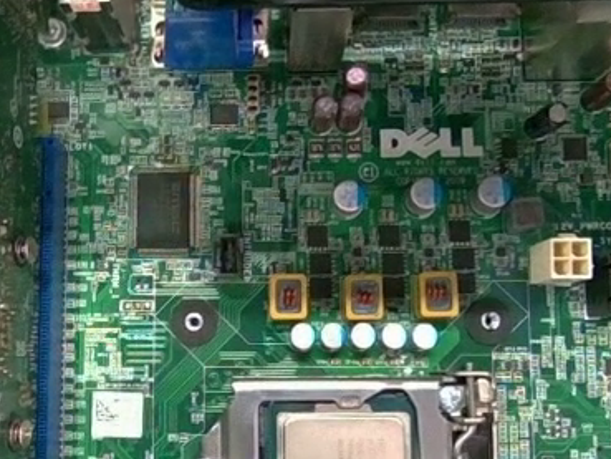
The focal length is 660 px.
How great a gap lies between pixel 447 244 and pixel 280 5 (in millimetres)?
77

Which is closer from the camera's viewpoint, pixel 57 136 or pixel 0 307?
pixel 0 307

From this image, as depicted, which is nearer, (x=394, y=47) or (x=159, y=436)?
(x=159, y=436)

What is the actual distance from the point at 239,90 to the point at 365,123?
1.35 inches

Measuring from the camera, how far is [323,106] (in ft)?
0.545

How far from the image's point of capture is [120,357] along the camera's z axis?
162 millimetres

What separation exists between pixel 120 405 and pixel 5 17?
0.094m

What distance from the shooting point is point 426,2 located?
0.132 m

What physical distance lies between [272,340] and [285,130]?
2.17 inches

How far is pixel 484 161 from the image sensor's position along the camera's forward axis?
17.8 centimetres

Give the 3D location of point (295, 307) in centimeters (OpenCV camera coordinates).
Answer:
(-0.3, 1.9, 16.1)

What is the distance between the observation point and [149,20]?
0.178m

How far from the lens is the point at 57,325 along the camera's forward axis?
15.8cm

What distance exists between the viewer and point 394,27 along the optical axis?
0.599 ft

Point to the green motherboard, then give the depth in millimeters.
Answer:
[563,444], 165 millimeters

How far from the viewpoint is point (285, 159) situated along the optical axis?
0.174 meters

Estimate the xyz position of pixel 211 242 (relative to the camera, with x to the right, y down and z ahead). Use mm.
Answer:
(-25, 3, 169)
